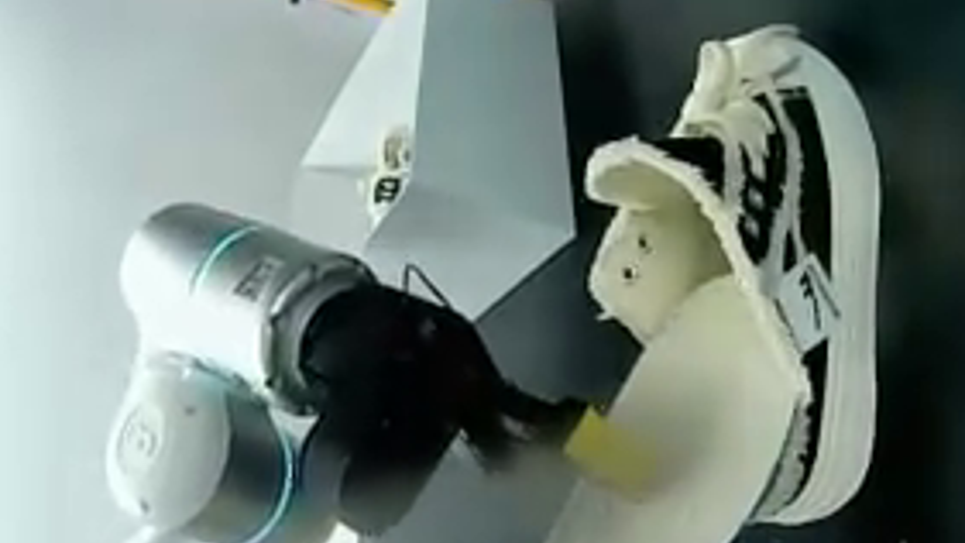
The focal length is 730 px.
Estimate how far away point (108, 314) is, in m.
1.40
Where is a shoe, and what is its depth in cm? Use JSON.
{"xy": [760, 190], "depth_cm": 30.2}
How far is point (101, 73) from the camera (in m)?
1.48
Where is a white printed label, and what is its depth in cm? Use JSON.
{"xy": [805, 304], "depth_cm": 29.8}
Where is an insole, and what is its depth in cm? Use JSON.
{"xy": [705, 403], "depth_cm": 30.5}
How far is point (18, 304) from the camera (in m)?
1.27
